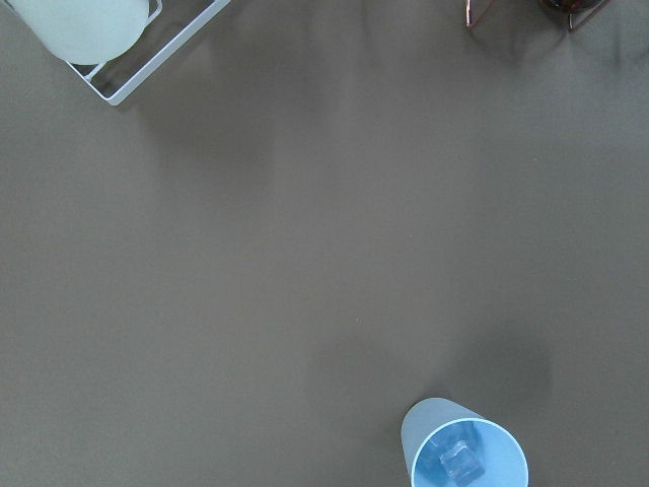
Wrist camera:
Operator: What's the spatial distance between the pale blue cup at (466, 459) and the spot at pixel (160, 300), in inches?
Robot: 10.6 inches
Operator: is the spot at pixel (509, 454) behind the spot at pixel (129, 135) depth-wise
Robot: no
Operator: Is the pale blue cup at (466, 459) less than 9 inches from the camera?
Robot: no
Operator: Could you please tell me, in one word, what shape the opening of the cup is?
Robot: Round
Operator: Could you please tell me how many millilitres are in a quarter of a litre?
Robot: 250 millilitres
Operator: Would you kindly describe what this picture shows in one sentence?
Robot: A plain grey surface is seen from above, with a light blue cup holding clear cube-like pieces near the bottom, part of a white rack with a pale rounded item at the top left, and part of a copper-coloured wire object at the top right.
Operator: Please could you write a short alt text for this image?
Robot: Top-down view of a grey surface with a few household items near its edges.
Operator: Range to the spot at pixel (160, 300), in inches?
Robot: 15.0 inches
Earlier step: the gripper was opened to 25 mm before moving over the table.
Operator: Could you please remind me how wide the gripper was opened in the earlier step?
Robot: The gripper was opened to 25 mm.
